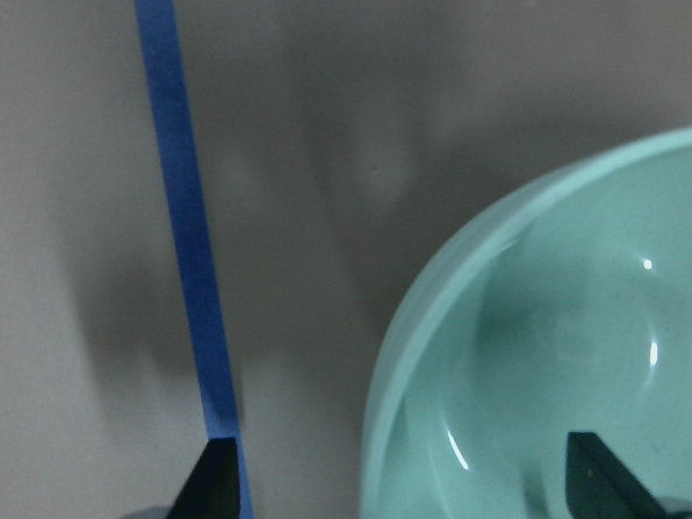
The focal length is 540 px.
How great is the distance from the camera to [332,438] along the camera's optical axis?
6.93 inches

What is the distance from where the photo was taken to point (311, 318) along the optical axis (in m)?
0.168

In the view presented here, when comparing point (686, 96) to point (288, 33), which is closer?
point (288, 33)

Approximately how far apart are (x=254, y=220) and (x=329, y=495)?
9.4cm

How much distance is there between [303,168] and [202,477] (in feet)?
0.285

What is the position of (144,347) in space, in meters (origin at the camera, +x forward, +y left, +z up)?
(0.163, 0.060, -0.026)

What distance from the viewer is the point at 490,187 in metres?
0.169

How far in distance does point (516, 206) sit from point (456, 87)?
0.133 ft

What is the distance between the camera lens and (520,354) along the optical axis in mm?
169

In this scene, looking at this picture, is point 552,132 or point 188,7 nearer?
point 188,7

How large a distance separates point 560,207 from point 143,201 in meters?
0.123

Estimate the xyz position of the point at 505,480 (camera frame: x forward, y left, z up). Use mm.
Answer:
(172, -51, -71)

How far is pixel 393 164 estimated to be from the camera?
0.163 m

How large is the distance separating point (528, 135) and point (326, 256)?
0.242 ft

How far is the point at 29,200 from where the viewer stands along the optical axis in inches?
5.91

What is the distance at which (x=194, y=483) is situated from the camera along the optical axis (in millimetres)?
122

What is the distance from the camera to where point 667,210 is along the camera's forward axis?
0.158 meters

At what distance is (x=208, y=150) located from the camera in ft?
0.507

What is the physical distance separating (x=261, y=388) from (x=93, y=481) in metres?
0.059

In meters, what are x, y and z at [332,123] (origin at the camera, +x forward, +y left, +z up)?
(0.158, 0.004, 0.040)

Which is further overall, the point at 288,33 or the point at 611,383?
the point at 611,383
